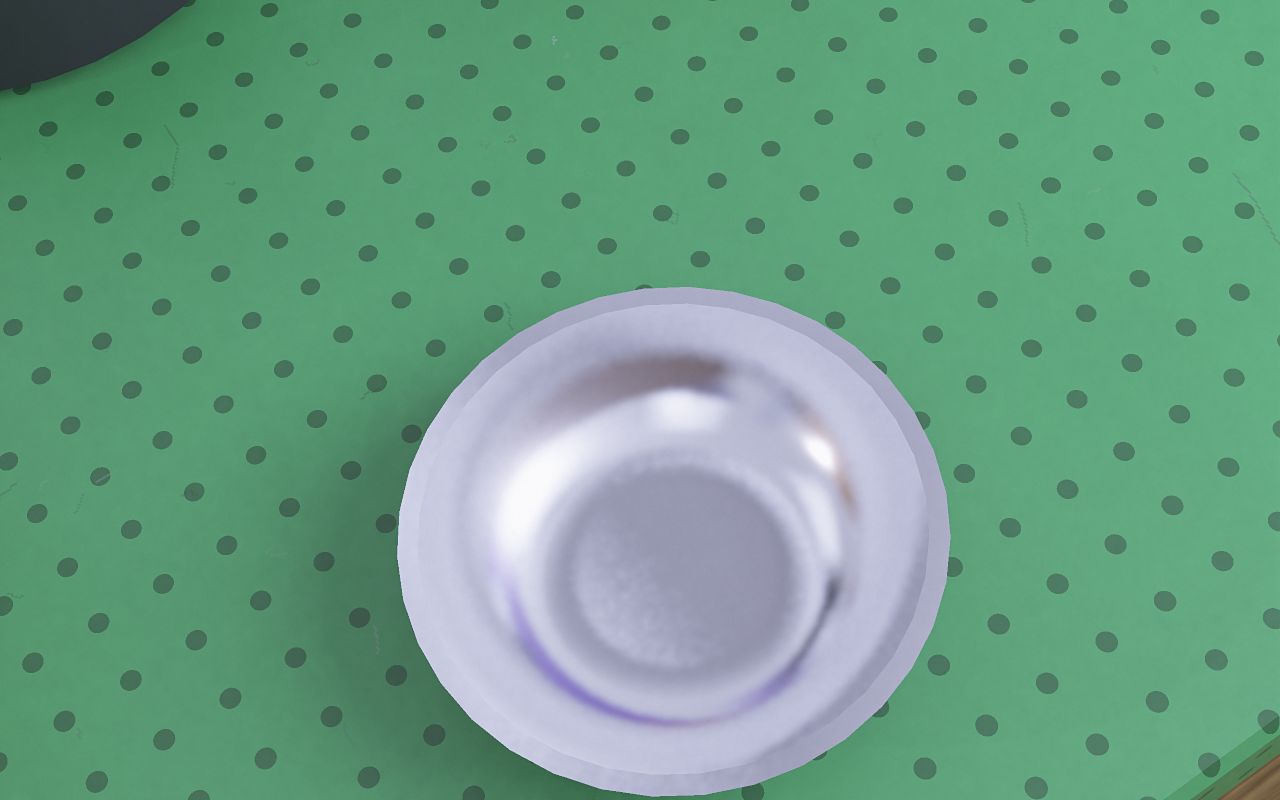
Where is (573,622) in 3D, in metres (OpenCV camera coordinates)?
(-0.010, 0.034, 0.283)

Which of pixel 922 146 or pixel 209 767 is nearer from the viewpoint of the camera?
pixel 209 767

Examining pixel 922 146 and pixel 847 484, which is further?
pixel 922 146

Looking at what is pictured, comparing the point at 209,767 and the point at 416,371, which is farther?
the point at 416,371

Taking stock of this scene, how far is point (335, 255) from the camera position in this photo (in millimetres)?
320

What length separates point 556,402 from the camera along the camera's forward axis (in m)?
0.29

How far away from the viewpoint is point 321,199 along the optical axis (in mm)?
326

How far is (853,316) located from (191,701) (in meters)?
0.12

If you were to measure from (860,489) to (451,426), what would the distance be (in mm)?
63

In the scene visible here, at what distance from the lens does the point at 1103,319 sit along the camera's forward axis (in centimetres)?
30.6

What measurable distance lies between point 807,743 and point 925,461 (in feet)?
0.15

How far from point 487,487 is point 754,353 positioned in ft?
0.15

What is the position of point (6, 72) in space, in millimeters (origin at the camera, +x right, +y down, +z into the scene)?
(-113, -58, 332)

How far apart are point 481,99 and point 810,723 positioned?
0.438 feet

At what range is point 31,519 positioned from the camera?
300 mm

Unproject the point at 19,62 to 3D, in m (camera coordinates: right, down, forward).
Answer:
(-0.110, -0.060, 0.331)

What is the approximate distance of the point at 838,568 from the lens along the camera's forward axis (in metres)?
0.28

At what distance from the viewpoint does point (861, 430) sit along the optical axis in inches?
11.11

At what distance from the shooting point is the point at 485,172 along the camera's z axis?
1.071ft

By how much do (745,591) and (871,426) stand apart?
0.03 m

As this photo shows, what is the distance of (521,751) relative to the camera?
25.5 cm
